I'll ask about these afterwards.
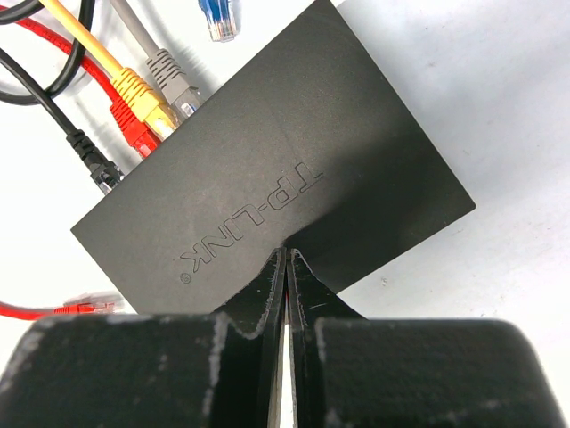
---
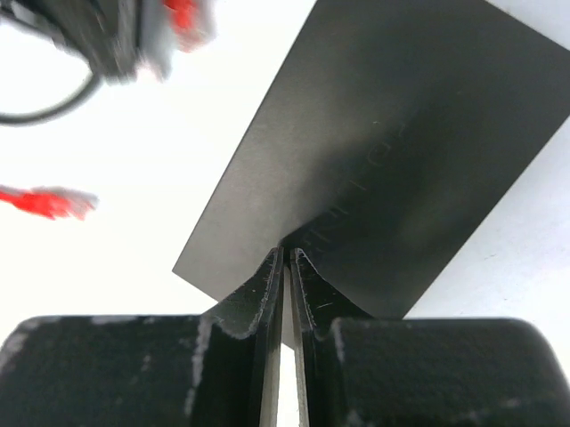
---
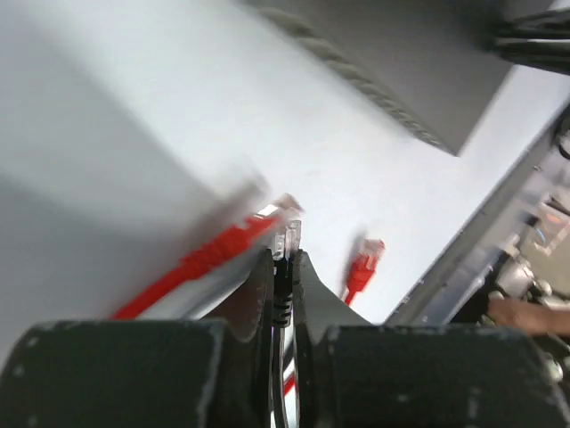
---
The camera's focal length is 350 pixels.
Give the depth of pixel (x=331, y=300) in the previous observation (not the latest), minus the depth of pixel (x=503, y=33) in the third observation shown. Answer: -4.2 cm
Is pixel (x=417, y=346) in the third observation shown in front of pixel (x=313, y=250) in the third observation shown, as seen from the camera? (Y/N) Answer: Y
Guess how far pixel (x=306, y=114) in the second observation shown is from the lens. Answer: 15.6 cm
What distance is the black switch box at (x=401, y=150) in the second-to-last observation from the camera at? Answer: 15.7 cm
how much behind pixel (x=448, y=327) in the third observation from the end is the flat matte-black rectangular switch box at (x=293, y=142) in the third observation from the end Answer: 10.7 cm
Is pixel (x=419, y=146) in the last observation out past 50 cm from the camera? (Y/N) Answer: N
